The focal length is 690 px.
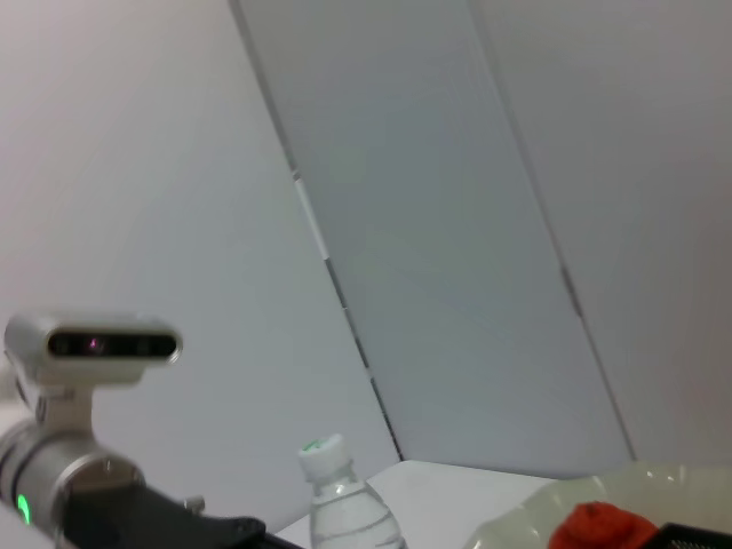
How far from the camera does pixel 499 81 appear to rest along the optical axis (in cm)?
61.5

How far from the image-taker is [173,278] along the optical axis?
87.7 cm

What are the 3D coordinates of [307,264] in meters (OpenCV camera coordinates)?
(-0.092, -0.016, 0.958)

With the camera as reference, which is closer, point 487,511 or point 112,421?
point 487,511

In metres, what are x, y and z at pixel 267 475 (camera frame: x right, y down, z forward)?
(-0.138, 0.259, 0.904)

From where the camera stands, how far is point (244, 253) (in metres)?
0.921

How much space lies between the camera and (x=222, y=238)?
909 mm

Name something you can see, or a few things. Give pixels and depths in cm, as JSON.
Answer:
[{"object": "bottle", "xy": [343, 503], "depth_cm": 44.2}]

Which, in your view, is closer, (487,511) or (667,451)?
(667,451)

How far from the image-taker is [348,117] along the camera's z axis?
0.816 m

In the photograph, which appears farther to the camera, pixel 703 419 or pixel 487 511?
pixel 487 511

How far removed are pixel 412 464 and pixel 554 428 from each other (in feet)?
0.971

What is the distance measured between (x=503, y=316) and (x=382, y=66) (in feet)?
0.957

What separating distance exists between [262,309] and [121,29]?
1.296 ft

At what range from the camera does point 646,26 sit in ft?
1.605

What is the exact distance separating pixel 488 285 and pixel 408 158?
0.538ft

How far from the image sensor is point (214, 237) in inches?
35.62

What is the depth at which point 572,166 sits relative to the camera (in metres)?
0.579
